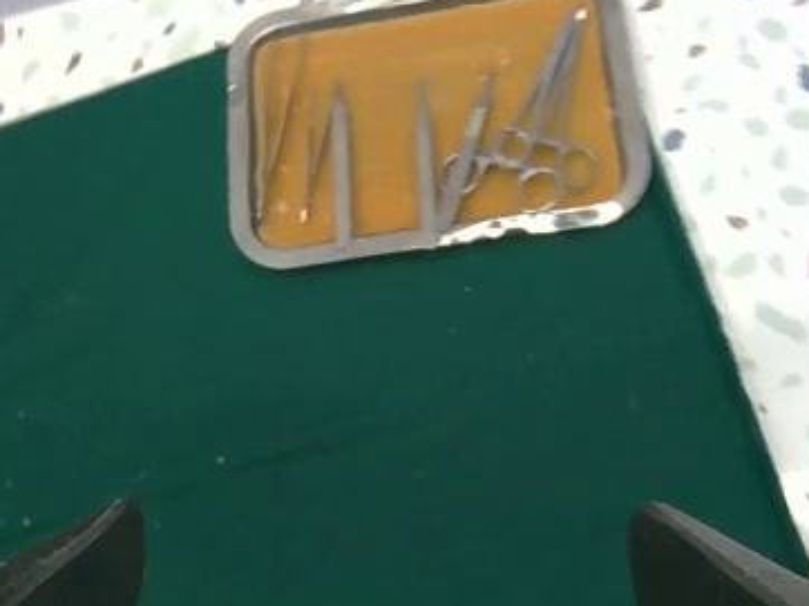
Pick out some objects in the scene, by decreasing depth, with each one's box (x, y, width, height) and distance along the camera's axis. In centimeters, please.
silver tweezers: [329, 85, 26, 161], 57.0 cm
silver tweezers: [416, 81, 22, 154], 55.5 cm
silver surgical scissors: [465, 7, 134, 205], 53.5 cm

